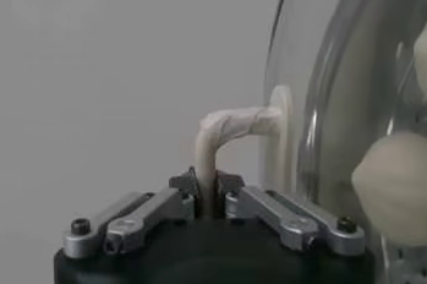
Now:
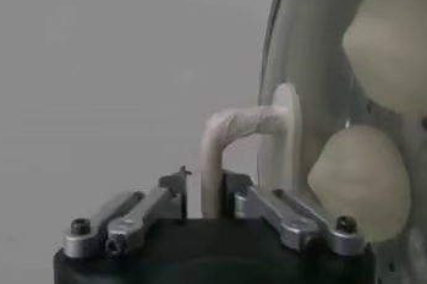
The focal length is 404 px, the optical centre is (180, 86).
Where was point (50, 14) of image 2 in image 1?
out of view
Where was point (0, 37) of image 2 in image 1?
[47, 8]
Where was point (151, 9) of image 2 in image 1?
out of view
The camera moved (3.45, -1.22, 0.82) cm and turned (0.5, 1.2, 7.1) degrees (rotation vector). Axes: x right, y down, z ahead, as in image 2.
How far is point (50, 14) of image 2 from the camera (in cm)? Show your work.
Same point in image 1: out of view, so can't triangulate
Depth ≈ 51.1 cm
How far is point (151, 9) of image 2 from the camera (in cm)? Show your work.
Same point in image 1: out of view, so can't triangulate
Depth ≈ 51.2 cm
